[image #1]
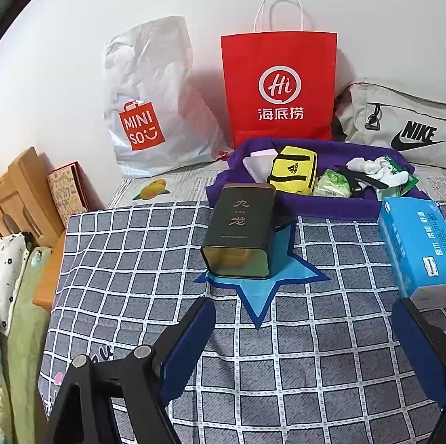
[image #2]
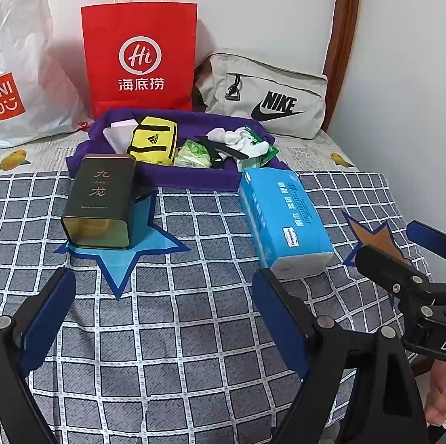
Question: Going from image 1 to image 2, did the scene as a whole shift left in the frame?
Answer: Yes

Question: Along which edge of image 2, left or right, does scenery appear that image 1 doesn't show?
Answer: Right

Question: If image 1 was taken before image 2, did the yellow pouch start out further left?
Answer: No

